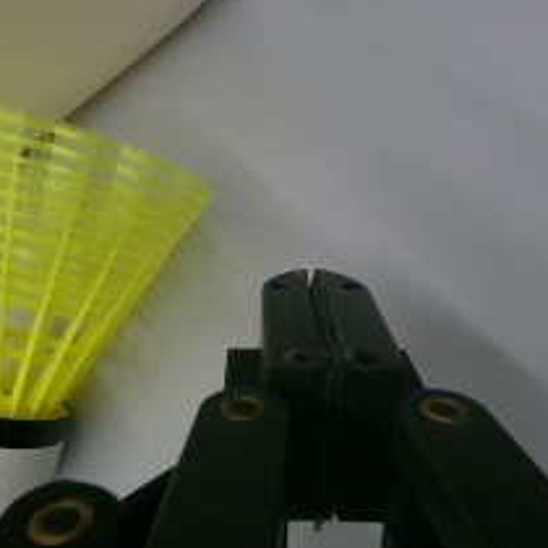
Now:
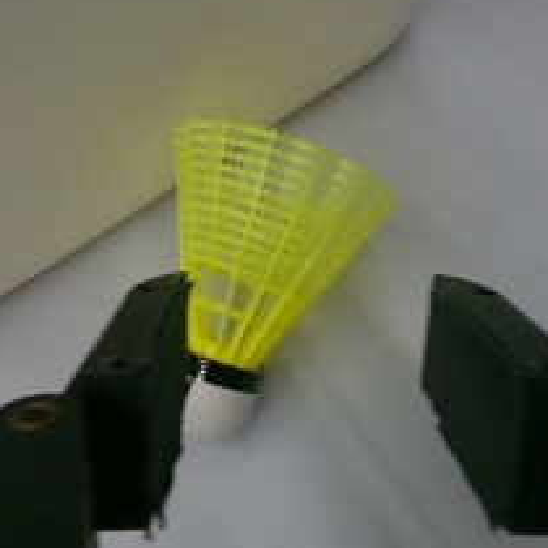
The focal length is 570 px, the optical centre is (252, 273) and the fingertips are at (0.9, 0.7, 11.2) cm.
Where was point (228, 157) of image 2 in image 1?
out of view
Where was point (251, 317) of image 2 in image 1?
[33, 354]
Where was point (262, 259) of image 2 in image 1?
[34, 282]
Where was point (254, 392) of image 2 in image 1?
[52, 444]
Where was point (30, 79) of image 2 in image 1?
out of view
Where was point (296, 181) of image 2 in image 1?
[62, 179]
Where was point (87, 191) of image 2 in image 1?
out of view
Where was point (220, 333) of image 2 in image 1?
out of view
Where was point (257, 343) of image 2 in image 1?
[47, 384]
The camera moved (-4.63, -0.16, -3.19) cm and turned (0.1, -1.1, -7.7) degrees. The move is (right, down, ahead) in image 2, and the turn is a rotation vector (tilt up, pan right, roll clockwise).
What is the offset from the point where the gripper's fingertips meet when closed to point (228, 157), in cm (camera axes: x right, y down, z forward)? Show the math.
In image 1: out of view, so can't triangulate
Estimated depth ≈ 15.2 cm
Right of the camera = (x − centre x) × depth ÷ focal length = (228 − 252) × 15.2 ÷ 570 = -0.6 cm
Down from the camera = (y − centre y) × depth ÷ focal length = (157 − 273) × 15.2 ÷ 570 = -3.1 cm
From the fingertips = (right, down, depth) − fingertips = (-0.6, -3.1, 15.2) − (0.9, 0.7, 11.2) = (-1.5, -3.8, 4.0) cm
If I closed now, would that point be between the fingertips? no
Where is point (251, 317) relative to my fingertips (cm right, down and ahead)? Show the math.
In image 1: (33, 354)
Lens distortion: small
Without the rotation = (33, 354) rotated by (-0.1, 1.1, 7.7) degrees = (37, 325)
Shift in x = 37 − 251 = -214 px
Pixels from centre = 37 − 252 = -215 px
Depth = (focal length × move right − pixels from centre × move ahead) ÷ shift = (570 × (-4.63) − (-215) × (-3.19)) ÷ (-214) = (-2639.1 − 685.85) ÷ (-214) = -3324.95 ÷ (-214) = 15.5 cm
Right of the camera = (x − centre x) × depth ÷ focal length = (251 − 252) × 15.5 ÷ 570 = 0.0 cm
Down from the camera = (y − centre y) × depth ÷ focal length = (317 − 273) × 15.5 ÷ 570 = 1.2 cm
From the fingertips = (right, down, depth) − fingertips = (0.0, 1.2, 15.5) − (0.9, 0.7, 11.2) = (-0.9, 0.5, 4.3) cm
If I closed now, would that point be between the fingertips? no
